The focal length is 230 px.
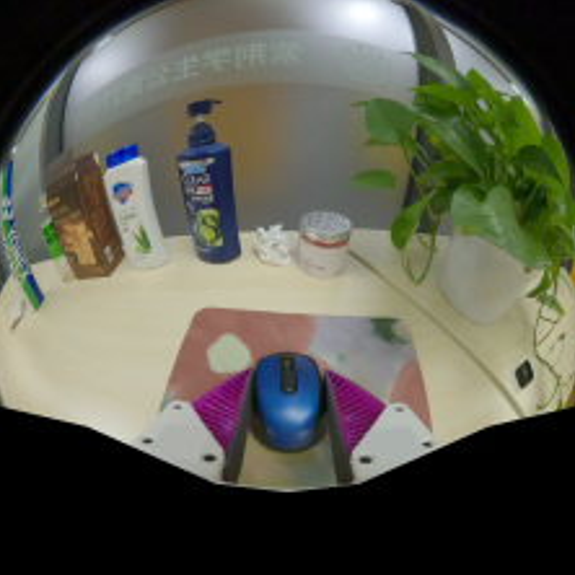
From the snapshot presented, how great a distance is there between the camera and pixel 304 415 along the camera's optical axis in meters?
0.12

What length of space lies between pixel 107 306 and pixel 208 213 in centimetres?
21.0

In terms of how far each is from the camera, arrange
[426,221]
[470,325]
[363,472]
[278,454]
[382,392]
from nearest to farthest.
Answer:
[363,472]
[278,454]
[382,392]
[470,325]
[426,221]

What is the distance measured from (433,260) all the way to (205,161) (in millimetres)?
402

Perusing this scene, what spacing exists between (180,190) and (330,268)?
37.4 centimetres

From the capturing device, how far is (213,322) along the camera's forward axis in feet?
0.81

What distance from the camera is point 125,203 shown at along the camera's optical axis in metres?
0.24

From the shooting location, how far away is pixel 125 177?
0.22 metres

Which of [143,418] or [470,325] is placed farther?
[470,325]

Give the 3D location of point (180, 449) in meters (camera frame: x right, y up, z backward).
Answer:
(-0.042, -0.063, -0.063)

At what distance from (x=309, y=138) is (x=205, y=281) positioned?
0.33 m

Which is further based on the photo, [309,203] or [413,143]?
[309,203]

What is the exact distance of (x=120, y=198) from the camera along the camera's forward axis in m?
0.23

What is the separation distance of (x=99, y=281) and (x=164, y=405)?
0.29 meters

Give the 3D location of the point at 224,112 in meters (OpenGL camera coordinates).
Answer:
(-0.122, 0.336, -0.324)

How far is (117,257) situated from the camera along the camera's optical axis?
0.34 metres

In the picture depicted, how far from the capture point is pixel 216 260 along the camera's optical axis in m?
0.32

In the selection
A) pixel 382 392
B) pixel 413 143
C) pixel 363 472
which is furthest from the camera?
pixel 413 143

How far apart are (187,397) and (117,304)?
194mm

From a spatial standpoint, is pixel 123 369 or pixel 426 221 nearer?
pixel 123 369

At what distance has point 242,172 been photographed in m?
0.42

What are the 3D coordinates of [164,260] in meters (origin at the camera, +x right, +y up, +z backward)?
(-0.199, 0.044, -0.327)

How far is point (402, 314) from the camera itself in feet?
0.85
